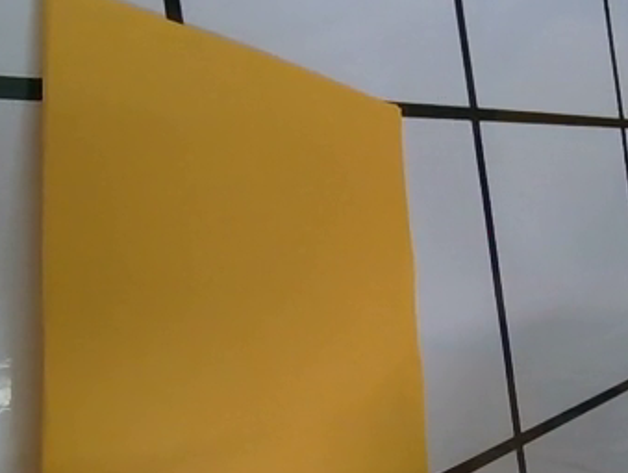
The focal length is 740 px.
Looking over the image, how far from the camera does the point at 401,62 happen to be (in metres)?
0.20

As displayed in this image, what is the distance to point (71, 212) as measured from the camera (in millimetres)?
135

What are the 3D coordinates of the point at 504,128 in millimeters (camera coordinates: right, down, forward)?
(60, -34, 230)

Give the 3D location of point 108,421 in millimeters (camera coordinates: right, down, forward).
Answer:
(-37, 34, 134)

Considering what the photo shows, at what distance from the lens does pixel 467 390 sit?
203 millimetres

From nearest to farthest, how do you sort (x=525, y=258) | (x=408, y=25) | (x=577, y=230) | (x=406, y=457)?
(x=406, y=457), (x=408, y=25), (x=525, y=258), (x=577, y=230)

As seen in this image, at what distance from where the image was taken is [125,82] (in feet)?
0.48

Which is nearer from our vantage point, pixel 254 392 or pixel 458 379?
pixel 254 392

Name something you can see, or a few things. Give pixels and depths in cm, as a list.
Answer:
- paper [217, 345]: 15.1 cm

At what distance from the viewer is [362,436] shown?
0.573 feet

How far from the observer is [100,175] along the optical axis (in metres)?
0.14

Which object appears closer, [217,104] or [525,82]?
[217,104]

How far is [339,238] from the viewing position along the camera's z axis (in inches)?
6.99

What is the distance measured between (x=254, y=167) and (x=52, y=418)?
67mm

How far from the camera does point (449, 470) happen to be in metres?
0.19

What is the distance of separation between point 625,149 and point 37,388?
0.24 meters

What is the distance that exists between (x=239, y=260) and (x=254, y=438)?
1.49 inches

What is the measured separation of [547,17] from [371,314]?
0.453ft
